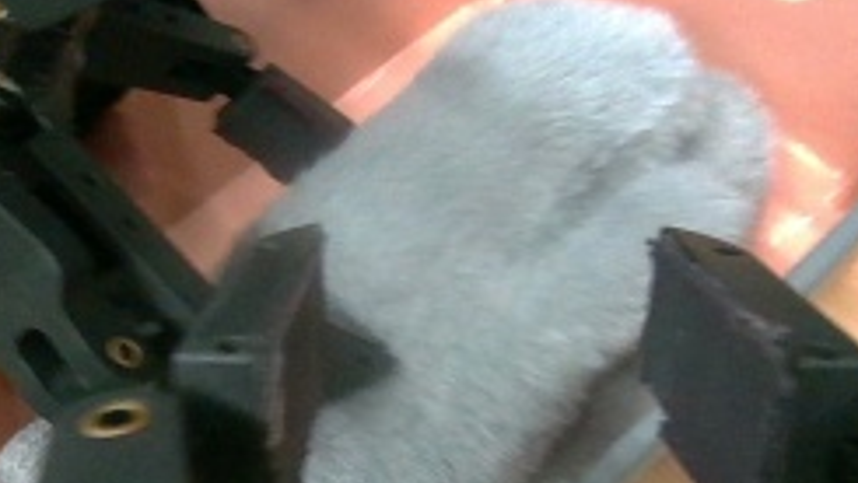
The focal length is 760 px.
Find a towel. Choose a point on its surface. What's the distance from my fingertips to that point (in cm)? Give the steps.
Where the fingertips would meet: at (471, 313), depth ~ 11.2 cm
Towel: at (565, 141), depth ~ 18.8 cm
Forward = object depth - fingertip depth = 18.8 - 11.2 = 7.6 cm
Right of the fingertips ~ 2.9 cm
Down from the fingertips ~ -3.7 cm
Total distance = sqrt(forward**2 + right**2 + down**2) = sqrt(7.6**2 + 2.9**2 + (-3.7)**2) = 8.9 cm
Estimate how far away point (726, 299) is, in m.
0.085
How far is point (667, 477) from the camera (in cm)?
20.4
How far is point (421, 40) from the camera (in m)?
0.301
